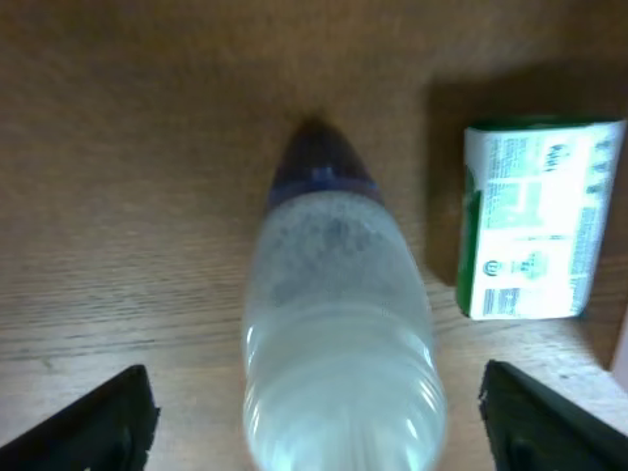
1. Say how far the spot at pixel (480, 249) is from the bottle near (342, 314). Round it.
The distance separating the spot at pixel (480, 249) and the bottle near (342, 314) is roughly 4 inches.
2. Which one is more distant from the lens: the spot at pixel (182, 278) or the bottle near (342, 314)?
Of the spot at pixel (182, 278) and the bottle near (342, 314), the more distant from the viewpoint is the spot at pixel (182, 278).
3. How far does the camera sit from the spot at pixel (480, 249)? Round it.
The camera is separated from the spot at pixel (480, 249) by 7 inches.
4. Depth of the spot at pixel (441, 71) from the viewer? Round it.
The camera depth at the spot at pixel (441, 71) is 7 inches.
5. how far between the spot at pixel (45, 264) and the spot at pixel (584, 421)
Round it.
The straight-line distance between the spot at pixel (45, 264) and the spot at pixel (584, 421) is 9 inches.
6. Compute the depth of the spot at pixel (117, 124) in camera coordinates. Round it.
From where the picture was taken, the spot at pixel (117, 124) is about 7 inches away.
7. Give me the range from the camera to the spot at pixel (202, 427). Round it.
Looking through the camera, the spot at pixel (202, 427) is about 10 inches away.
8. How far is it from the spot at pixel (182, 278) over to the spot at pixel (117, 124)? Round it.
distance from the spot at pixel (182, 278) to the spot at pixel (117, 124) is roughly 3 inches
